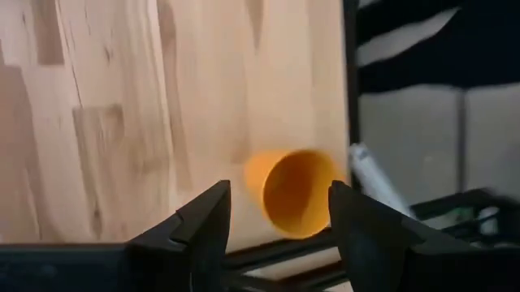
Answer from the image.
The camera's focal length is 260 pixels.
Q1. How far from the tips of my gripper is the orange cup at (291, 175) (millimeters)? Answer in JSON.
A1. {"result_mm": 173}

